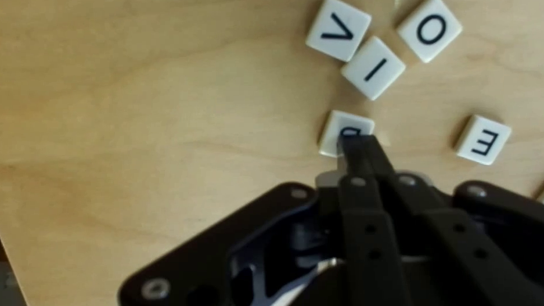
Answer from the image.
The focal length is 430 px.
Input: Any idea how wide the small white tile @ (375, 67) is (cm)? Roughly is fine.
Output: About 2 cm across.
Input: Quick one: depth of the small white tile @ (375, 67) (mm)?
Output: 159 mm from the camera.
